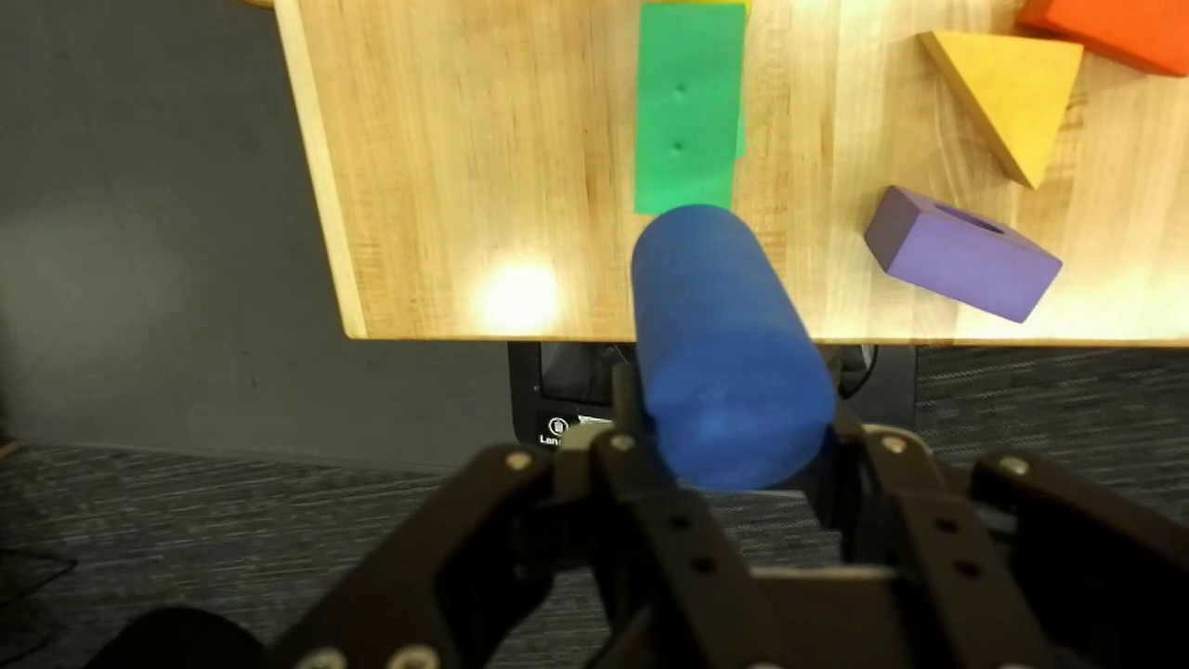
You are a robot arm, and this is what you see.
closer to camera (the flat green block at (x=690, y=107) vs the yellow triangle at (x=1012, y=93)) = flat green block
